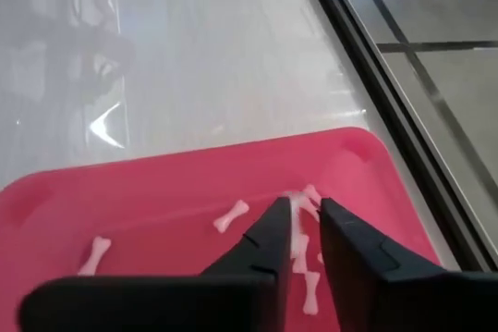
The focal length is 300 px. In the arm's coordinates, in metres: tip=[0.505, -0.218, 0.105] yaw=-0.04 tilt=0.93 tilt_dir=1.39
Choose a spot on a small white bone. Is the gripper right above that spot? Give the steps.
Small white bone: pixel (240, 208)
Spot straight below the gripper: (270, 272)
Gap right in the image ~ -0.023 m
Gap up in the image ~ 0.038 m
Image right, in the arm's axes = (cos(yaw), sin(yaw)) = (cos(-0.04), sin(-0.04)) = (0.999, -0.040)
Image up, in the arm's axes = (-sin(yaw), cos(yaw)) = (0.040, 0.999)
Move = gap right * image right + gap up * image up = -0.023 * (0.999, -0.040) + 0.038 * (0.040, 0.999) = (-0.021, 0.039) m
New position = tip + move = (0.505, -0.218) + (-0.021, 0.039) = (0.484, -0.179) m
Length of the move = sqrt((-0.021)**2 + 0.039**2) = 0.044 m
Lined up (within 0.02 m)? 0.044 >= 0.02, so no
